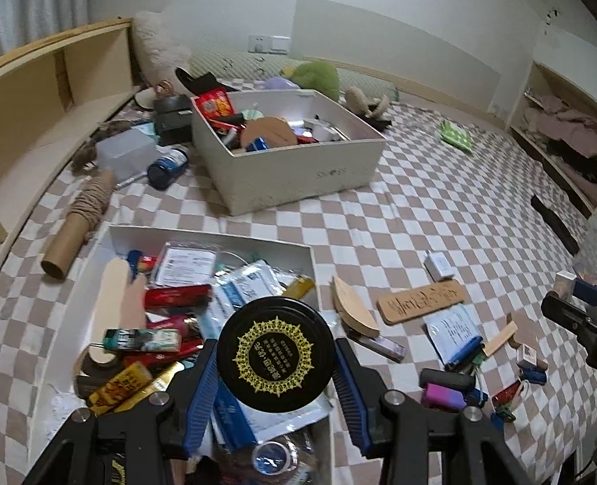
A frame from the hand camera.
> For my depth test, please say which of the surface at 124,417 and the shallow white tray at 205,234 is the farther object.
shallow white tray at 205,234
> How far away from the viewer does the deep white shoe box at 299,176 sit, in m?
0.437
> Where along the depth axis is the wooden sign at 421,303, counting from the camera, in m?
0.359
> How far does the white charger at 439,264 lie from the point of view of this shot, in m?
0.398
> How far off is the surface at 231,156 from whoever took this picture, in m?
0.348
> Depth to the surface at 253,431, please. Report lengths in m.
0.176
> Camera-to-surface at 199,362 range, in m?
0.090
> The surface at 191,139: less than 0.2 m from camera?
No
